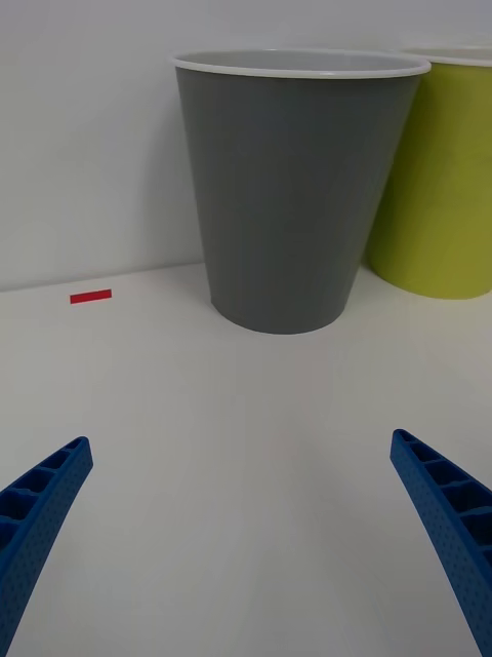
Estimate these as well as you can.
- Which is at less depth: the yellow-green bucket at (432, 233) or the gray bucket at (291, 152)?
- the gray bucket
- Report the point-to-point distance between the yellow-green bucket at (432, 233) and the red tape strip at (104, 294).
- approx. 368 mm
